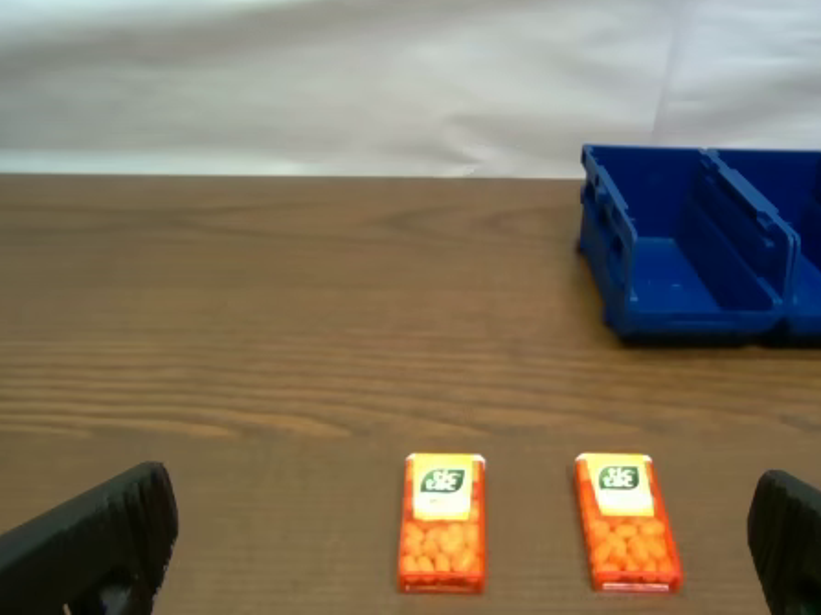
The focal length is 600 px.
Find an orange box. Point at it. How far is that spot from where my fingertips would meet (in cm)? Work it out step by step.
Where the fingertips would meet: pixel (451, 506), depth ~ 9.6 cm
Orange box: pixel (445, 520), depth ~ 26.4 cm
Forward = object depth - fingertip depth = 26.4 - 9.6 = 16.8 cm
Right of the fingertips ~ -0.2 cm
Down from the fingertips ~ 6.8 cm
Total distance = sqrt(forward**2 + right**2 + down**2) = sqrt(16.8**2 + (-0.2)**2 + 6.8**2) = 18.1 cm
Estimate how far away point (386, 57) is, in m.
0.544
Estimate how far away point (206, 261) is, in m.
0.465
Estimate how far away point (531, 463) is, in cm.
30.6
